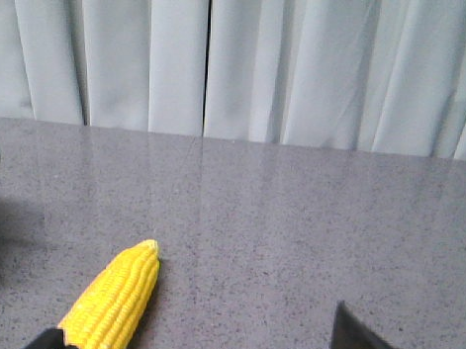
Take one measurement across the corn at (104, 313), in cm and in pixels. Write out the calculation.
True size: about 4.7 cm
Edges: (77, 300), (134, 329)
Apparent size = sqrt((134 - 77)^2 + (329 - 300)^2) = 64 px
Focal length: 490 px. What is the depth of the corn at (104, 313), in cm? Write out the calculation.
Depth = focal length * true size / apparent size = 490 * 4.7 / 64 = 36.0 cm
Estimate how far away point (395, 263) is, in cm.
49.8
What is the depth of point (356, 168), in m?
0.70
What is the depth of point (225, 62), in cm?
72.3
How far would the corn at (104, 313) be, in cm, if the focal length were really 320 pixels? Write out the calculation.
Depth = focal length * true size / apparent size = 320 * 4.7 / 64 = 23.5 cm
